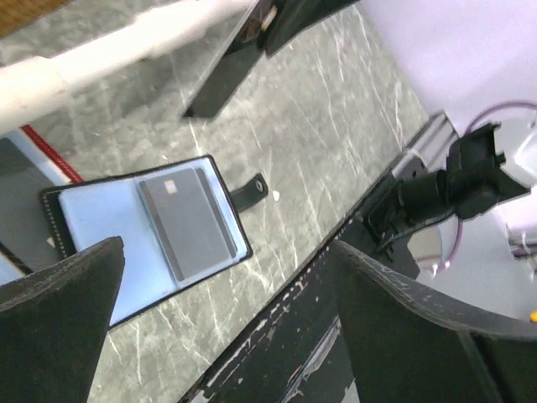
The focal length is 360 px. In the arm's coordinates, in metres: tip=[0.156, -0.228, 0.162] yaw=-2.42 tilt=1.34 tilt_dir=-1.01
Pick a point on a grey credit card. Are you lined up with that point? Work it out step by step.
Grey credit card: pixel (178, 197)
Spot straight below the gripper: (115, 292)
Error right in the picture ~ 0.036 m
Error up in the picture ~ 0.080 m
Picture right, in the arm's axes = (cos(yaw), sin(yaw)) = (cos(-2.42), sin(-2.42)) = (-0.751, -0.661)
Picture up, in the arm's axes = (-sin(yaw), cos(yaw)) = (0.661, -0.751)
Move = error right * picture right + error up * picture up = 0.036 * (-0.751, -0.661) + 0.080 * (0.661, -0.751) = (0.026, -0.084) m
New position = tip + move = (0.156, -0.228) + (0.026, -0.084) = (0.182, -0.312) m
Distance to move = sqrt(0.026**2 + (-0.084)**2) = 0.088 m
Lined up (within 0.02 m)? 0.088 >= 0.02, so no
